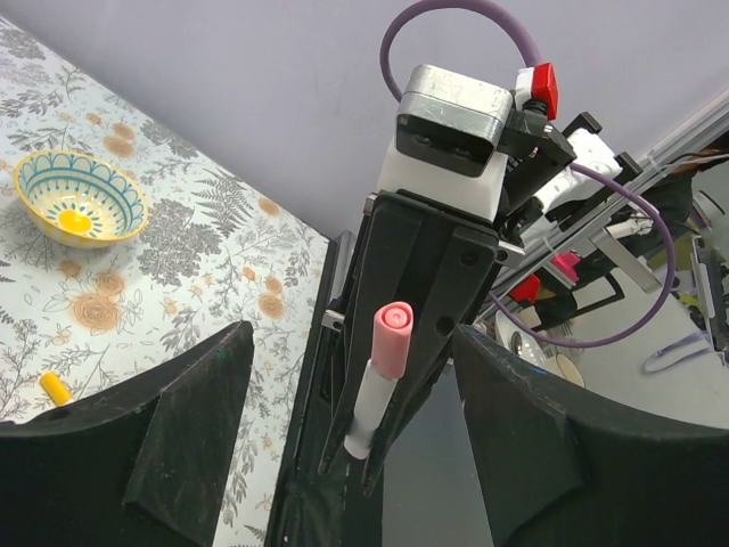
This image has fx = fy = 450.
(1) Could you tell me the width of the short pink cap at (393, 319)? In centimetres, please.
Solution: 1.2
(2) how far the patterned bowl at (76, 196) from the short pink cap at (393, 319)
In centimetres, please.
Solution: 49.0
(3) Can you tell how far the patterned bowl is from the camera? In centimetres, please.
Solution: 49.3
